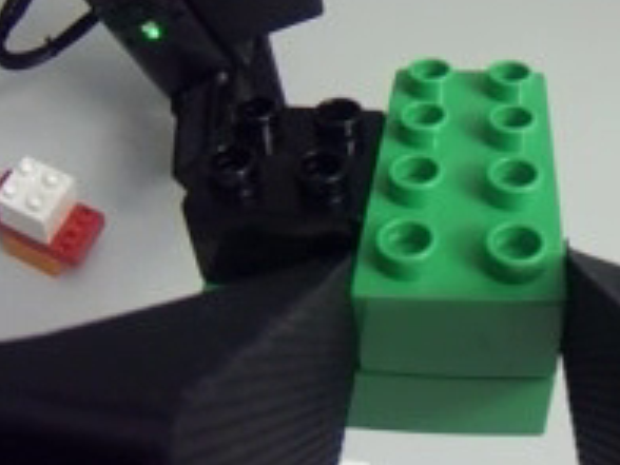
the black brick at pixel (279, 159) distance from lens: 12.5 cm
measured depth of the green brick at pixel (469, 191): 11.2 cm
the surface at (542, 460) camera depth: 33.9 cm
nearer item, the surface at (419, 257) vs the surface at (140, 387): the surface at (140, 387)
